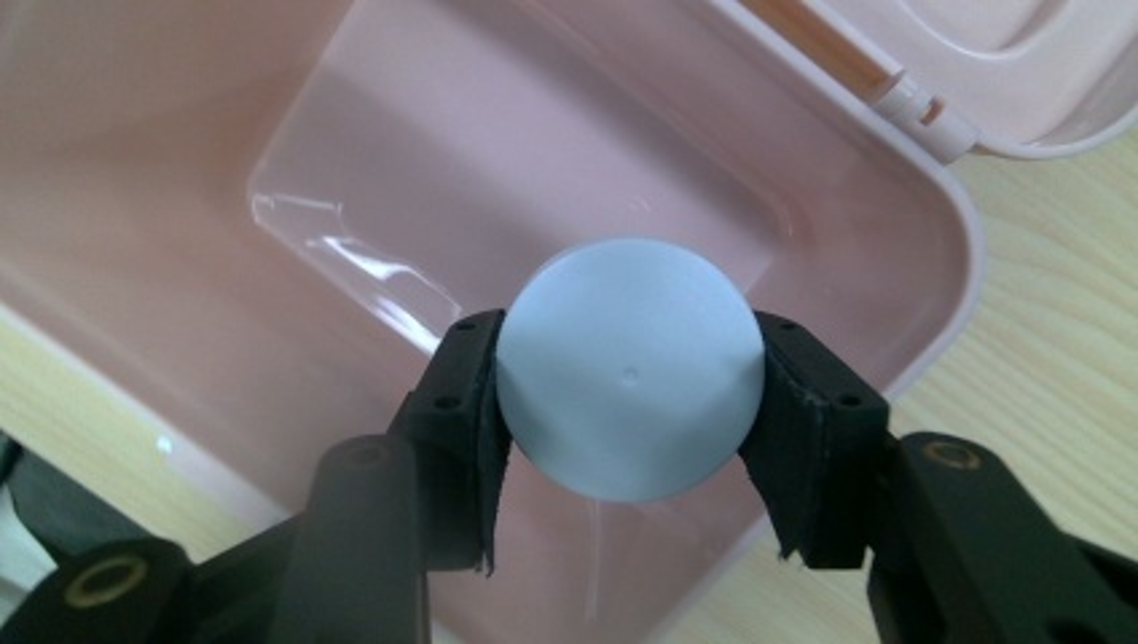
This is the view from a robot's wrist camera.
**Question:** From this vantage point, how far off is the white ball seen at (629, 342)?
**Answer:** Somewhere near 0.087 m.

**Question:** To pick up the white ball seen at (629, 342), how wide is it across?
**Answer:** It's about 0.040 m across.

